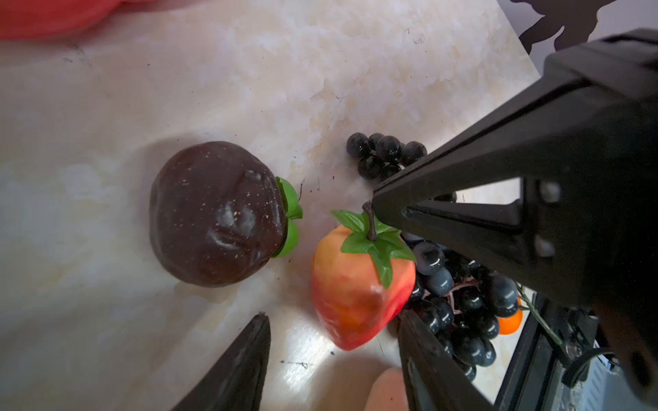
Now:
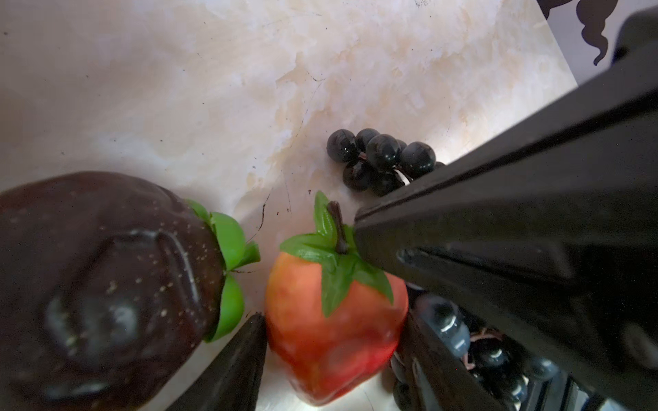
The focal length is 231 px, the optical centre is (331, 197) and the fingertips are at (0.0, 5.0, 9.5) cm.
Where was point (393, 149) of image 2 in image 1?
[396, 146]
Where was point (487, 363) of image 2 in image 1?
[468, 307]
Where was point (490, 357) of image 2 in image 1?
[471, 301]
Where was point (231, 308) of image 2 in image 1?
[291, 235]
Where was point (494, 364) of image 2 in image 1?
[474, 307]
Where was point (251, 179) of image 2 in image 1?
[292, 165]
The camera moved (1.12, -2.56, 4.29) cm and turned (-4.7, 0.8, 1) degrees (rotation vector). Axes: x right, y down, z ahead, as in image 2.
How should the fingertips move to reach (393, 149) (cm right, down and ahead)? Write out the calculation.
Same point in image 1: (396, 146)
Lens distortion: small
With the camera's turn undone = (396, 146) rotated by (4.7, -0.8, -1) degrees = (393, 125)
Disparity in y = 125 - 149 = -24 px
Pixels from centre = 125 - 197 = -72 px
Depth = (focal length · move down - pixels from centre · move ahead) / disparity = (231 · (-2.56) - (-72) · 4.29) / (-24) = (-591.36 - (-308.88)) / (-24) = -282.48 / (-24) = 11.8 cm
Right of the camera ≈ 3.1 cm
Down from the camera ≈ -2.3 cm
From the fingertips = (right, down, depth) - fingertips = (3.1, -2.3, 11.8) - (0.0, 5.0, 9.5) = (3.1, -7.3, 2.3) cm
Between the fingers? no
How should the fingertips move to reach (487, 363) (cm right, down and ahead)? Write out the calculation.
Same point in image 1: (468, 307)
Lens distortion: small
With the camera's turn undone = (468, 307) rotated by (4.7, -0.8, -1) degrees = (461, 282)
Disparity in y = 282 - 363 = -81 px
Pixels from centre = 282 - 197 = 85 px
Depth = (focal length · move down - pixels from centre · move ahead) / disparity = (231 · (-2.56) - 85 · 4.29) / (-81) = (-591.36 - 364.65) / (-81) = -956.01 / (-81) = 11.8 cm
Right of the camera ≈ 8.0 cm
Down from the camera ≈ 8.0 cm
From the fingertips = (right, down, depth) - fingertips = (8.0, 8.0, 11.8) - (0.0, 5.0, 9.5) = (8.0, 3.0, 2.3) cm
Between the fingers? no
